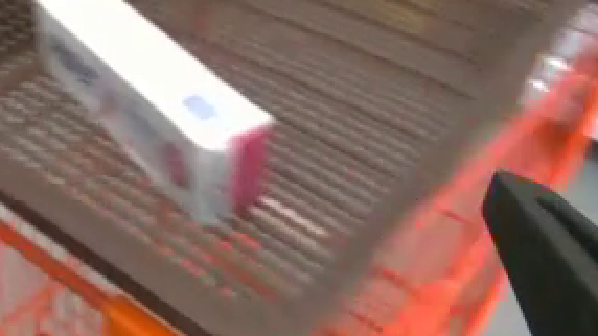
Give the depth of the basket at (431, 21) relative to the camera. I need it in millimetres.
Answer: Estimated at 533 mm.
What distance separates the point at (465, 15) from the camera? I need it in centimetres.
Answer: Close to 54.3 cm.
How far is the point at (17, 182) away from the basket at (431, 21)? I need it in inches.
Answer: ~13.7 in
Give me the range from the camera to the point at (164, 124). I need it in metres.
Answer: 0.370 m.
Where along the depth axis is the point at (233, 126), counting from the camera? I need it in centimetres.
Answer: The point at (233, 126) sits about 35.8 cm away.
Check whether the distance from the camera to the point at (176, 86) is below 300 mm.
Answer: No.
